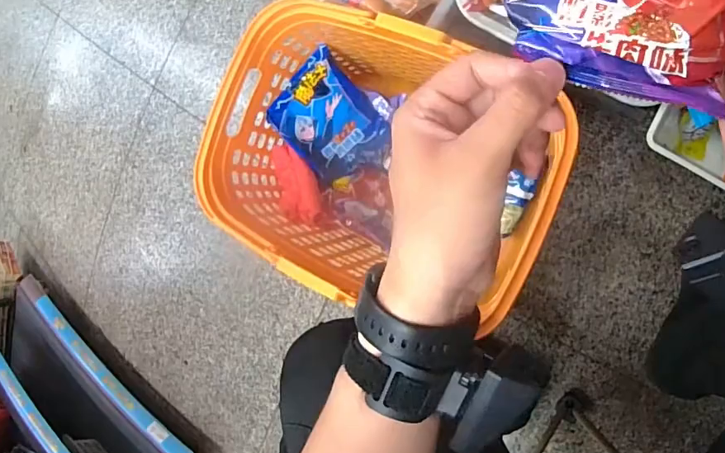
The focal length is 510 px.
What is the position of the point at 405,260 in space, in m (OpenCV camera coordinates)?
(0.020, 0.016, 0.234)

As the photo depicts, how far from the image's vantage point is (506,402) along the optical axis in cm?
25.1

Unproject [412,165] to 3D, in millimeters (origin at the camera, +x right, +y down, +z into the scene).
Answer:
(23, -28, 232)

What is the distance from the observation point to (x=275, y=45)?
0.649 m

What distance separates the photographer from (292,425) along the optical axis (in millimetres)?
382

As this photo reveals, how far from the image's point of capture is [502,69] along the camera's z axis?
22.4 cm

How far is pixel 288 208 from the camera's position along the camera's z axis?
0.717 m

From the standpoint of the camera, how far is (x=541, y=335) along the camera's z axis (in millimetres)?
744

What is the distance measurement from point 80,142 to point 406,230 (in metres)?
1.219

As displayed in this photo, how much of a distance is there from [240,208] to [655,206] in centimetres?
59.6

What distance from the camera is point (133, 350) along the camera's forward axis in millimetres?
1101

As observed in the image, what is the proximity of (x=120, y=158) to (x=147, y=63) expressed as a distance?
22.6cm

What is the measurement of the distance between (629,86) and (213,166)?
562 mm

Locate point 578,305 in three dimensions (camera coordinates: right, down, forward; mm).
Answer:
(323, 125, 717)

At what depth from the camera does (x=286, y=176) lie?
737 millimetres

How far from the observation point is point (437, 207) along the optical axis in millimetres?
216
